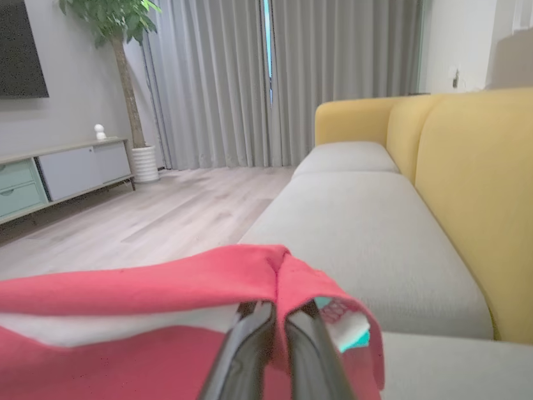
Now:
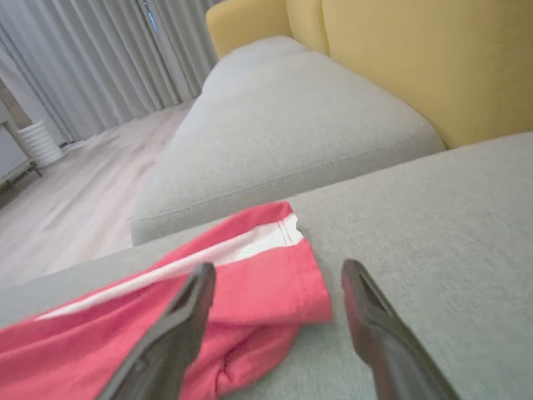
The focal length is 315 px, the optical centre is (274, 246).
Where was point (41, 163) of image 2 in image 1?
[138, 178]
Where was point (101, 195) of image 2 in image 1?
[178, 228]
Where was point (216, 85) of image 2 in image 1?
[307, 180]
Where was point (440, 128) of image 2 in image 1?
[492, 306]
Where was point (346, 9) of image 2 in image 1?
[440, 160]
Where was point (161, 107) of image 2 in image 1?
[252, 165]
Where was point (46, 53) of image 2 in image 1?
[178, 96]
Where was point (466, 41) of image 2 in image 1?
[530, 253]
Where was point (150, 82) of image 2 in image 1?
[250, 142]
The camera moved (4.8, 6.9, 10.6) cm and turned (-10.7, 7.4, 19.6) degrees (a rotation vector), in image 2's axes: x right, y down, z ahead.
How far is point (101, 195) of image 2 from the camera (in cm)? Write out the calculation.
In image 1: (178, 228)
Lens distortion: small
Corrected for the turn = (178, 228) rotated by (10.7, -7.4, -19.6) degrees = (119, 210)
Parallax in x = 119 - 101 = 18 px
Pixels from centre = 119 - 274 = -155 px
Depth = (focal length * move right - pixels from centre * move ahead) / parallax = (315 * 4.8 - (-155) * 10.6) / 18 = (1512 - (-1643)) / 18 = 3155 / 18 = 175.3 cm
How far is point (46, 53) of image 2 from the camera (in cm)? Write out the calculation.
In image 1: (178, 96)
Lens distortion: too large to triangulate
Depth by eye ~ 293.1 cm
